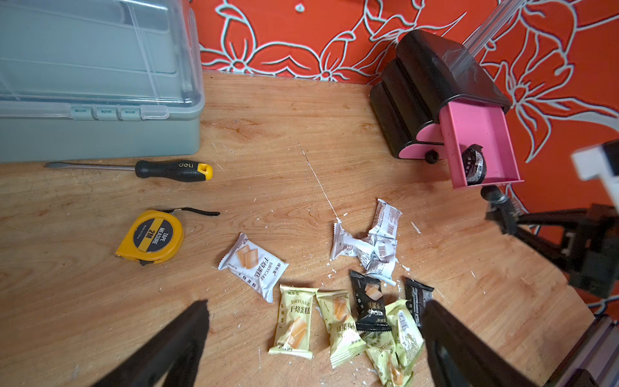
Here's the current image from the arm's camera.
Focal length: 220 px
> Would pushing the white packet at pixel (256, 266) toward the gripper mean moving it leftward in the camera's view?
No
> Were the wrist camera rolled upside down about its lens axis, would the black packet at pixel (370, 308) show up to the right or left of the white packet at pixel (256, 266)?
Left
